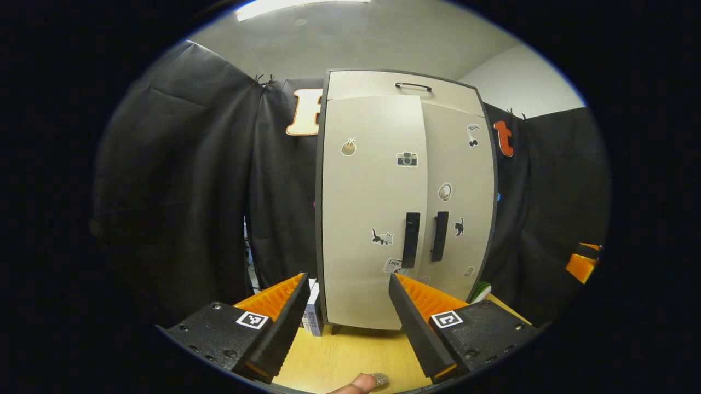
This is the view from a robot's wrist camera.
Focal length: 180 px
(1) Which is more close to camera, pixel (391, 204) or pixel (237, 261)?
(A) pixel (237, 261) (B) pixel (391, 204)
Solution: B
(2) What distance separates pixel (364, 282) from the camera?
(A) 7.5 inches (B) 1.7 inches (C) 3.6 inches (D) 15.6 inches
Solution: D
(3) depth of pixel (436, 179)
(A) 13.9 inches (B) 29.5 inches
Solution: A
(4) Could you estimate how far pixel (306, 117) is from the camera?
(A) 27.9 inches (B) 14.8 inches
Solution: A
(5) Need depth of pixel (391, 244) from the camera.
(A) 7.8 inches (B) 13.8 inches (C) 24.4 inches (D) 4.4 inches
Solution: B
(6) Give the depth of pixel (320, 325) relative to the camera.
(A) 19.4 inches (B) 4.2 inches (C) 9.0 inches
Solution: A
